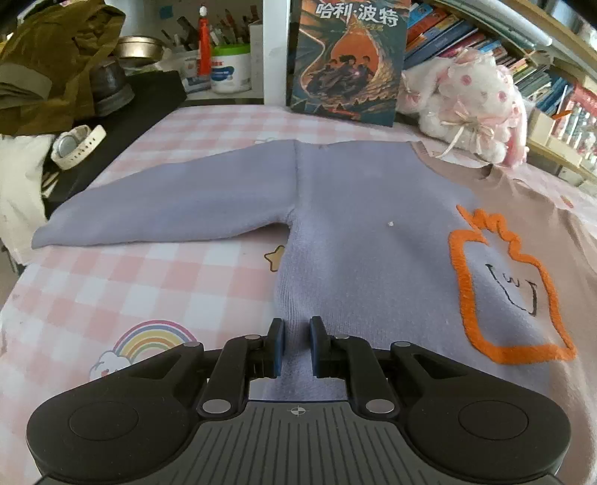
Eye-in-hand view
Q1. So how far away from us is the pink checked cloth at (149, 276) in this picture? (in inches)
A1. 7.5 inches or so.

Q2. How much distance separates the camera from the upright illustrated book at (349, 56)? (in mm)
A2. It's about 327 millimeters away.

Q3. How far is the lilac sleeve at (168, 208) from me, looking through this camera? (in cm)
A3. Looks like 22.1 centimeters.

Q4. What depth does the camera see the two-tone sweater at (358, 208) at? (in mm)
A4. 233 millimeters or so.

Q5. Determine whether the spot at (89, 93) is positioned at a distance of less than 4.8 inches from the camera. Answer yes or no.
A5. No

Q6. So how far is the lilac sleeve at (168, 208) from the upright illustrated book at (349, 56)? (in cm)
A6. They're about 33.1 centimeters apart.

